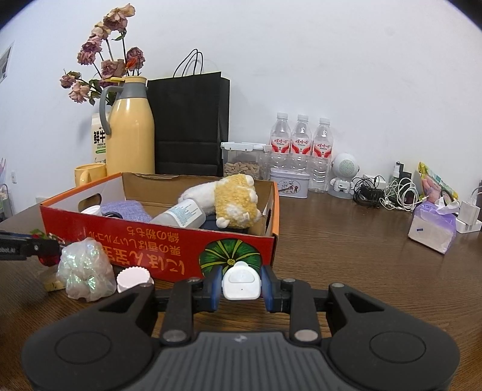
1. Is the white-and-yellow plush toy more than 30 mm wide from edge to edge?
Yep.
2. What should the robot do to move the white-and-yellow plush toy near (235,193) to where the box near (174,254) is? Give the distances along the camera's left/right, up/down and forward/back.
Left 56 mm; down 65 mm; back 69 mm.
